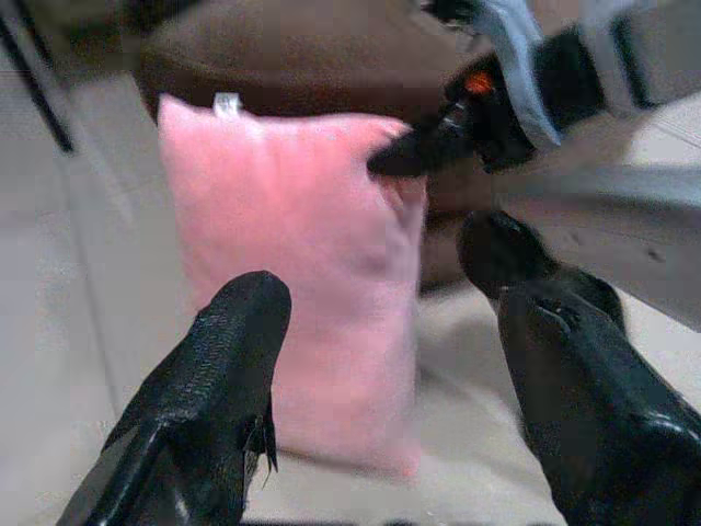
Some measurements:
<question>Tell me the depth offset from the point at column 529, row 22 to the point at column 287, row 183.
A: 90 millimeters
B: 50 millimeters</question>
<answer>A</answer>
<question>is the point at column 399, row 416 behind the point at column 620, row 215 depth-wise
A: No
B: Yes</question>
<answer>B</answer>
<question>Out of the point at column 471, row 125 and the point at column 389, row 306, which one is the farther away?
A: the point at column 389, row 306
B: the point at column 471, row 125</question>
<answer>A</answer>
